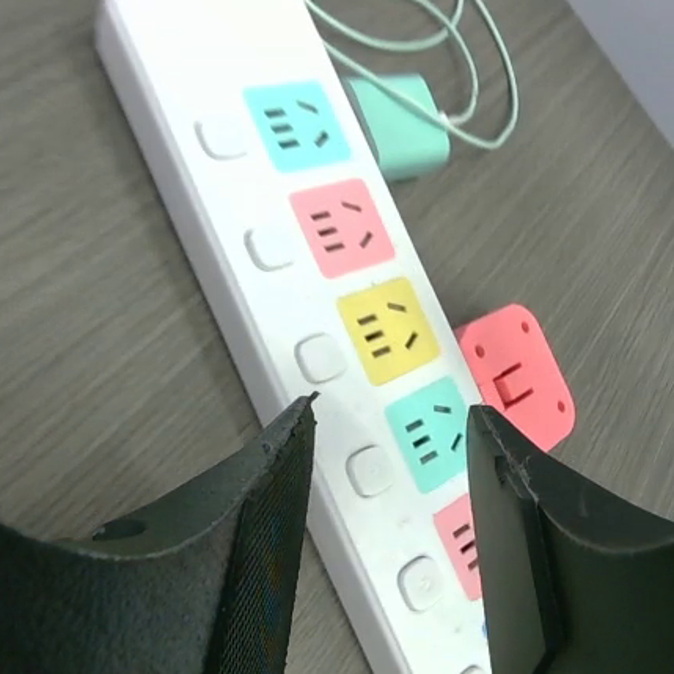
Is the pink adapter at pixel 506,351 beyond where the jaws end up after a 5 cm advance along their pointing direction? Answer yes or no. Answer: Yes.
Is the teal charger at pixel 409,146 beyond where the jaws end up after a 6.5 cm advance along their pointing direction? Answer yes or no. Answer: Yes.
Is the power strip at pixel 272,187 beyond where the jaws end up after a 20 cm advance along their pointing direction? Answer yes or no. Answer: No.
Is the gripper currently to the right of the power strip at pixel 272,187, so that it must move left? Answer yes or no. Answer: Yes.
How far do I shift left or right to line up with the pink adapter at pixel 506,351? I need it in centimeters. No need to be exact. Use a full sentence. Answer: Seen from the wrist camera, the pink adapter at pixel 506,351 is offset from the fingertips by 5 cm right.
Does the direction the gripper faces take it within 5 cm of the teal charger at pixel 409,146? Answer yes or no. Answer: Yes.
